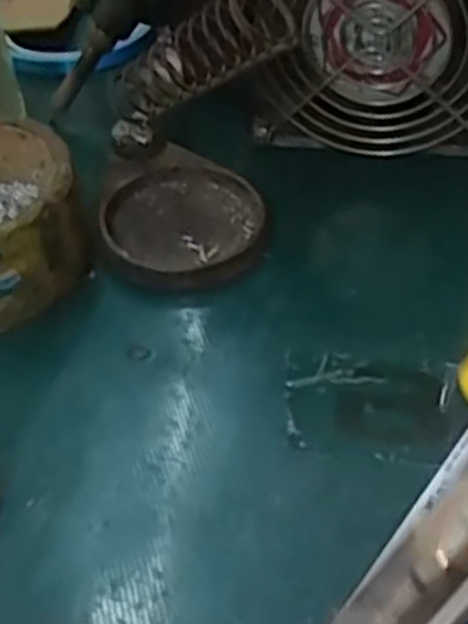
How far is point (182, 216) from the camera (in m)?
0.339
